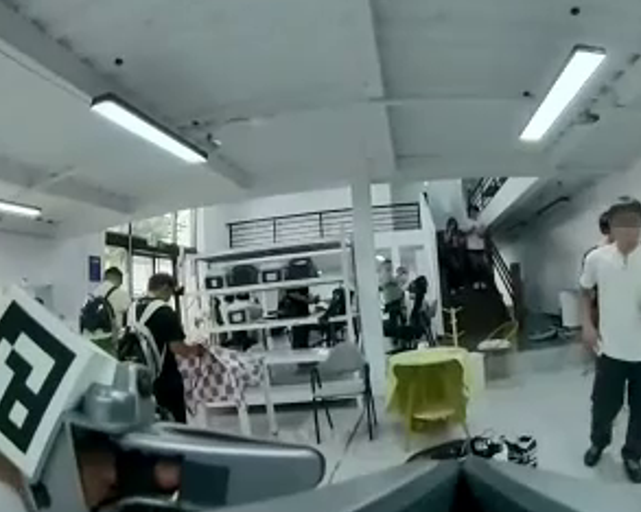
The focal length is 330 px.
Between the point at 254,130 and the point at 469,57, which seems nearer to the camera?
the point at 469,57

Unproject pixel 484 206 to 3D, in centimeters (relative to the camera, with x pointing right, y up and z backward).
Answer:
(253.5, 85.4, -483.2)

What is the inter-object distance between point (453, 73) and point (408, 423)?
280.3 cm

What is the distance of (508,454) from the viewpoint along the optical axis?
157.9cm

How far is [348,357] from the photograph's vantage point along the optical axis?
2.936 m

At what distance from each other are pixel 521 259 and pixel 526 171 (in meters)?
1.991

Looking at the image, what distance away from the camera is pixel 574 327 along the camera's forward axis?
4.098m

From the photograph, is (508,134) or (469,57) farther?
(508,134)

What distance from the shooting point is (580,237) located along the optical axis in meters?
4.219

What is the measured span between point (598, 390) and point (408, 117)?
9.454 ft

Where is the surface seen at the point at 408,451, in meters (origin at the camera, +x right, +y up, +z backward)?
(0.556, -1.455, -2.163)

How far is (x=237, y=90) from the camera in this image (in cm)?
275.4

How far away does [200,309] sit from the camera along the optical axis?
438.2cm

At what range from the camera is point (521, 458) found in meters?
1.519

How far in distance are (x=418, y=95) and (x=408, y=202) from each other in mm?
2708

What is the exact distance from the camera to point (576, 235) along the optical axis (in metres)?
4.279

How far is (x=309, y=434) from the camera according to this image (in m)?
2.887

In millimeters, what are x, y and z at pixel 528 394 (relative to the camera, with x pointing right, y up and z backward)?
(2004, -1420, -2676)

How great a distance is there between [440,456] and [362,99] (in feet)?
9.023

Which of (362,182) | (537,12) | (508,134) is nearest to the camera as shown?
(537,12)

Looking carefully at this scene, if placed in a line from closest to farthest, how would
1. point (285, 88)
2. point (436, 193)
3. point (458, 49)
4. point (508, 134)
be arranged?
point (458, 49) < point (285, 88) < point (508, 134) < point (436, 193)

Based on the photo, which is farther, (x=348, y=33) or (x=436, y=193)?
(x=436, y=193)

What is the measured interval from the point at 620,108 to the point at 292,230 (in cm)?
491.9
